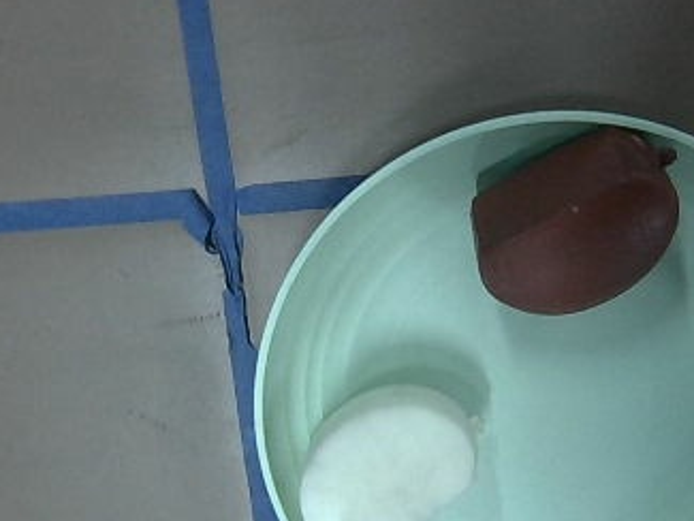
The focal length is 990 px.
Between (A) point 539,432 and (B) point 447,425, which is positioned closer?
(B) point 447,425

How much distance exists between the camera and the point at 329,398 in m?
0.339

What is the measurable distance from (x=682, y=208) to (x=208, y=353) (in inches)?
6.58

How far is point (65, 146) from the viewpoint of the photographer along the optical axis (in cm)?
34.1

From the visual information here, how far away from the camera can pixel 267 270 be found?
1.120 ft

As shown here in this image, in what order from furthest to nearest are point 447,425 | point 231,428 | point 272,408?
point 231,428 > point 272,408 > point 447,425

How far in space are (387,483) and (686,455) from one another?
10.9 cm

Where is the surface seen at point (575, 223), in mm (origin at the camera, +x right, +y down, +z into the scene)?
(64, -11, 277)

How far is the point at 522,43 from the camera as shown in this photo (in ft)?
1.045

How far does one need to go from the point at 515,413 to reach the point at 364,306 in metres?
0.064

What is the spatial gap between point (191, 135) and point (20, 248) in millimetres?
72

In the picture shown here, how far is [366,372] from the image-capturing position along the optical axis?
339mm

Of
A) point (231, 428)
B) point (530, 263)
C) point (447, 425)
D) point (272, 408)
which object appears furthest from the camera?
point (231, 428)

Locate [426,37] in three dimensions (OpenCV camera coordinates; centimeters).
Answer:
(2.5, -7.0, 32.2)

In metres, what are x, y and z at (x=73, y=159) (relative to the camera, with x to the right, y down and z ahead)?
(-0.090, -0.033, 0.342)

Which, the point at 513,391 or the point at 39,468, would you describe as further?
the point at 39,468

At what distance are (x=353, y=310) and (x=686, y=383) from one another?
0.381ft

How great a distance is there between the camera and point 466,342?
334 mm

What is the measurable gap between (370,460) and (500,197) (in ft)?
0.295

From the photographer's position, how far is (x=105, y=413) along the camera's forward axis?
358 mm

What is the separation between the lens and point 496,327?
0.331 m

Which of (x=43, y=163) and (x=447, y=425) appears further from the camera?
(x=43, y=163)

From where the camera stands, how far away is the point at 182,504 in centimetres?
36.1
